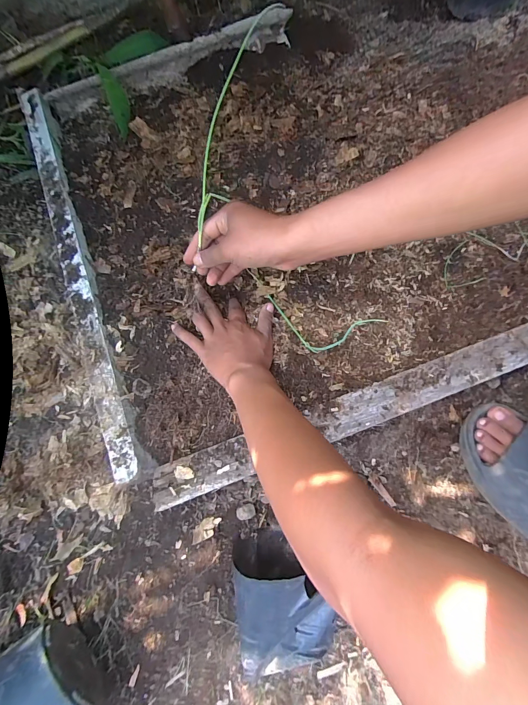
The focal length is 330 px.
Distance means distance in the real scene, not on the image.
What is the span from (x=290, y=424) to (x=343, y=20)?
0.904 m

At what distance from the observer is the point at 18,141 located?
0.650m

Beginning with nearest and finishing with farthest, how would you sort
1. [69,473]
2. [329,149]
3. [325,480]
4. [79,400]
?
[325,480] < [69,473] < [79,400] < [329,149]

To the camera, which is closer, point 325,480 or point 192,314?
point 325,480

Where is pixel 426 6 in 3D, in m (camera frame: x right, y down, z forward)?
(0.360, -0.766, 0.724)

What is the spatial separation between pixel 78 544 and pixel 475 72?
40.46 inches

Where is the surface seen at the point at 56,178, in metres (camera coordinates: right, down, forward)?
(-0.357, -0.299, 0.562)

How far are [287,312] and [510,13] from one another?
816 mm

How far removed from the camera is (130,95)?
66.8cm

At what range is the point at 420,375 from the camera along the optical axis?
1.453 feet

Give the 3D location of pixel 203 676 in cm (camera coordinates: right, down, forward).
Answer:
(-7.0, 37.4, 37.8)

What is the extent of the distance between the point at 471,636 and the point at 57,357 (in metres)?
0.572

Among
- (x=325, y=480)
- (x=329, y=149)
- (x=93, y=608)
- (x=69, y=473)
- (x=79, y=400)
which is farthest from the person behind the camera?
(x=329, y=149)

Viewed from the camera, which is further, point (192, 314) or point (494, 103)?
point (494, 103)

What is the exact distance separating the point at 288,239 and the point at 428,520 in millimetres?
401

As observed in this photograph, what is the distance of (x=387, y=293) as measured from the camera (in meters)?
0.486

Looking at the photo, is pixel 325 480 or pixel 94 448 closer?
pixel 325 480

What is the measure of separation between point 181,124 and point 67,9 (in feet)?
1.584

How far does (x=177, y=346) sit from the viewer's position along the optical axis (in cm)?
47.6

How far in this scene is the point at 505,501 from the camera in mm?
409

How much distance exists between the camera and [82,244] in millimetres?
527

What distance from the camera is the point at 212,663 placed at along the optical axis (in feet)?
1.255

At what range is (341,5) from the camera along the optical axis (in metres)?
0.721
